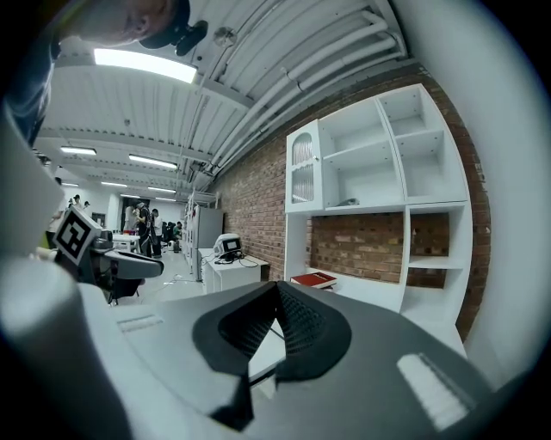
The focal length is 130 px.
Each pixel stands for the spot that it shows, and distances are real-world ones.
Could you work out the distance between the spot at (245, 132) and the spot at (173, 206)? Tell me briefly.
Looks like 166.3 in.
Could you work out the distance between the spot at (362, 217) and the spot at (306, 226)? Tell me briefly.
Looks like 16.8 in.
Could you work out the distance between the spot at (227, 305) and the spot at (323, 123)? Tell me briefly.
Looks like 40.6 in.
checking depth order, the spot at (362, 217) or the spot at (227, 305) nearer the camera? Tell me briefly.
The nearer one is the spot at (227, 305).
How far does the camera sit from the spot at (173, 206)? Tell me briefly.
About 157.8 in.
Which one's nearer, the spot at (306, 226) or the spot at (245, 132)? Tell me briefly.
the spot at (306, 226)
